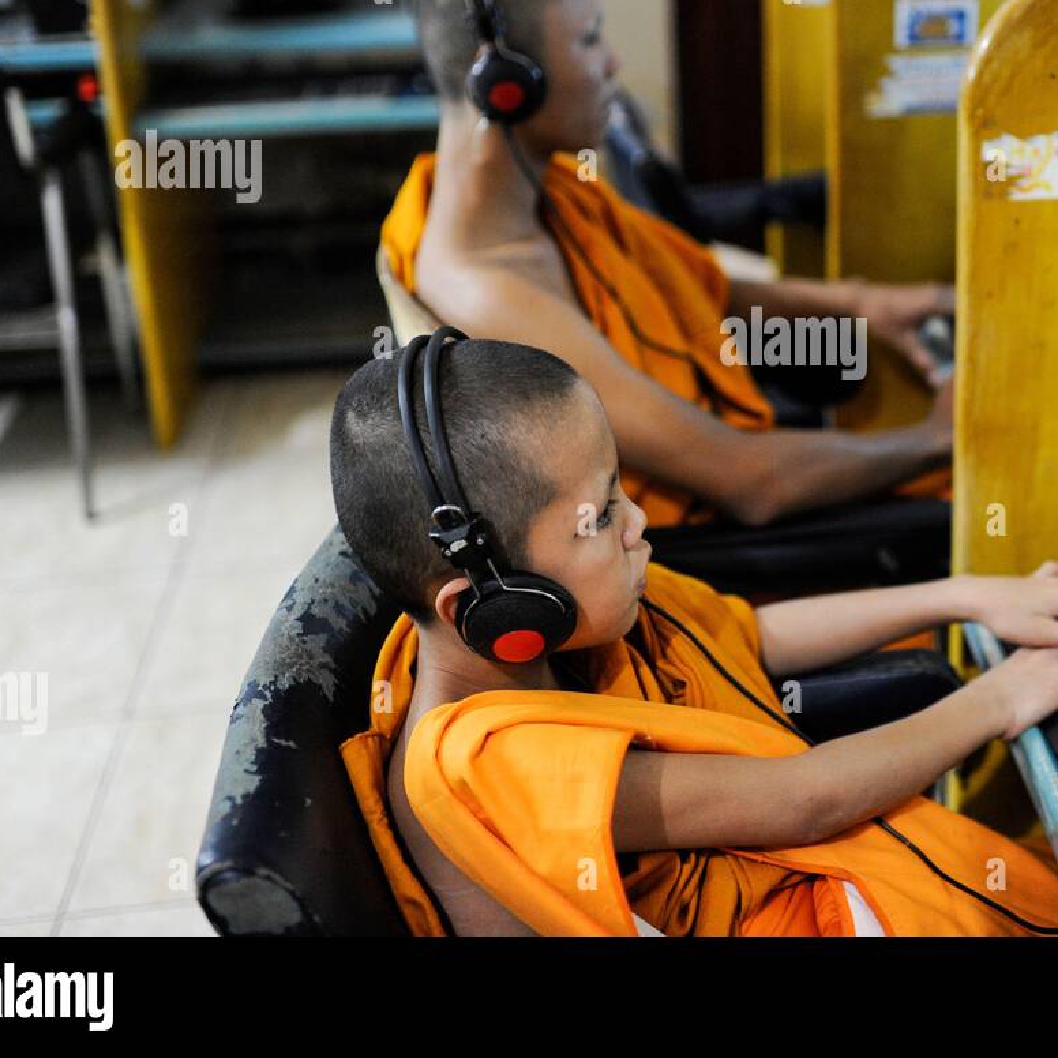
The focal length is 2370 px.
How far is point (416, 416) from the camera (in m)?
1.38
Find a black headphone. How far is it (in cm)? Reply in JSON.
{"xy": [472, 543], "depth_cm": 136.3}
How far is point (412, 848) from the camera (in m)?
1.37
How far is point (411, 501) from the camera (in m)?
1.39
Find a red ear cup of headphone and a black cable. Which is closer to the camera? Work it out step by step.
Red ear cup of headphone: pixel (516, 618), depth ≈ 138.8 cm
Black cable: pixel (881, 821), depth ≈ 152.9 cm
Depths: 138.8 < 152.9
Closer to the camera: red ear cup of headphone
